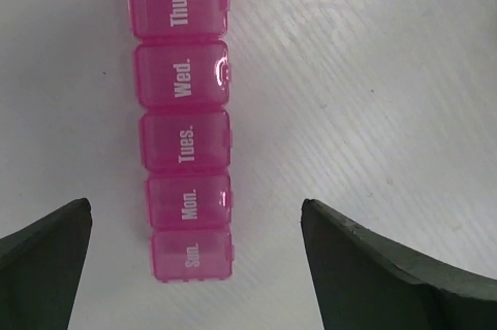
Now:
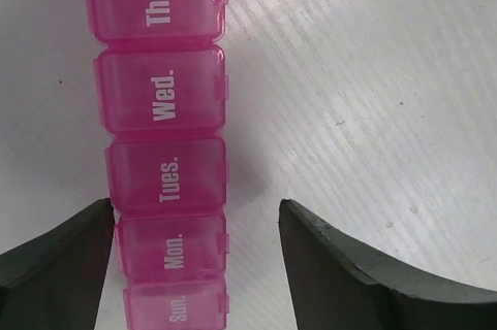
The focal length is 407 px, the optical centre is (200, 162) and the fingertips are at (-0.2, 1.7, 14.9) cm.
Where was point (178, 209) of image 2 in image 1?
[193, 169]
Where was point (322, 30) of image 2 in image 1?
[305, 33]
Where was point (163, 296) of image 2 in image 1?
[180, 244]
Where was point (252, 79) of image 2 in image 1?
[251, 70]
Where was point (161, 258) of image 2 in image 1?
[179, 209]
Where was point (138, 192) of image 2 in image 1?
[162, 154]
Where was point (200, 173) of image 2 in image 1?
[210, 141]
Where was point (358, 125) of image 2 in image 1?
[337, 108]
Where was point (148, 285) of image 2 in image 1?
[168, 233]
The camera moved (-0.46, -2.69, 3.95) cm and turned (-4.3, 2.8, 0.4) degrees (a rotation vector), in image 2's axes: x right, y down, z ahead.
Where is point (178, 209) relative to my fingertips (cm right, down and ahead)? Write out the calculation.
Match in image 1: (193, 169)
Lens distortion: small
Without the rotation = (193, 169) rotated by (4.3, -2.8, -0.4) degrees = (173, 139)
Shift in y = 139 - 209 = -70 px
Pixels from centre = 139 - 162 = -23 px
Depth = (focal length * move down - pixels from centre * move ahead) / shift = (407 * (-2.69) - (-23) * 3.95) / (-70) = (-1094.83 - (-90.85)) / (-70) = -1003.98 / (-70) = 14.3 cm
Right of the camera = (x - centre x) * depth / focal length = (178 - 200) * 14.3 / 407 = -0.8 cm
Down from the camera = (y - centre y) * depth / focal length = (209 - 162) * 14.3 / 407 = 1.7 cm
From the fingertips = (right, down, depth) - fingertips = (-0.8, 1.7, 14.3) - (-0.2, 1.7, 14.9) = (-0.6, 0.0, -0.6) cm
Between the fingers? yes
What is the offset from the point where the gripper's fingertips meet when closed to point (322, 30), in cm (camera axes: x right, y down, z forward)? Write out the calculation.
Match in image 1: (305, 33)
Lens distortion: small
Without the rotation = (305, 33) rotated by (4.3, -2.8, -0.4) degrees = (286, 0)
Shift in x = 286 - 322 = -36 px
Pixels from centre = 286 - 200 = 86 px
Depth = (focal length * move right - pixels from centre * move ahead) / shift = (407 * (-0.46) - 86 * 3.95) / (-36) = (-187.22 - 339.7) / (-36) = -526.92 / (-36) = 14.6 cm
Right of the camera = (x - centre x) * depth / focal length = (322 - 200) * 14.6 / 407 = 4.4 cm
Down from the camera = (y - centre y) * depth / focal length = (30 - 162) * 14.6 / 407 = -4.7 cm
From the fingertips = (right, down, depth) - fingertips = (4.4, -4.7, 14.6) - (-0.2, 1.7, 14.9) = (4.6, -6.4, -0.3) cm
Between the fingers? no
